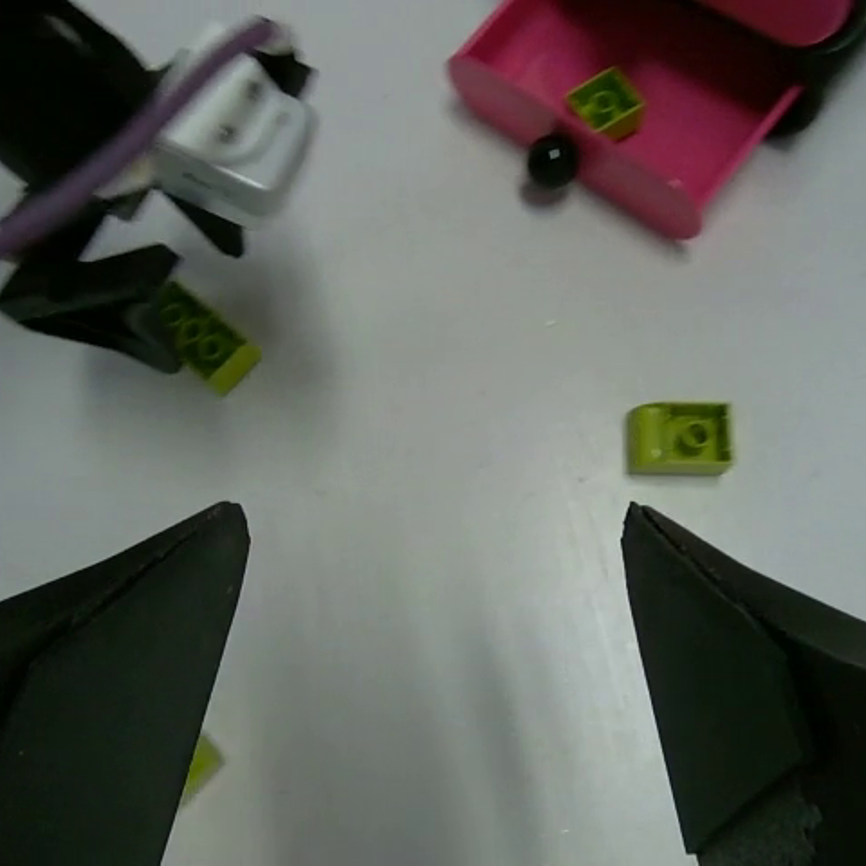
To line the small black knob up with the gripper, the robot's other arm would have to move it in this image to the left.
From the camera's view, the lime yellow-green lego at (605, 100) is located, with respect to the hand, on the right.
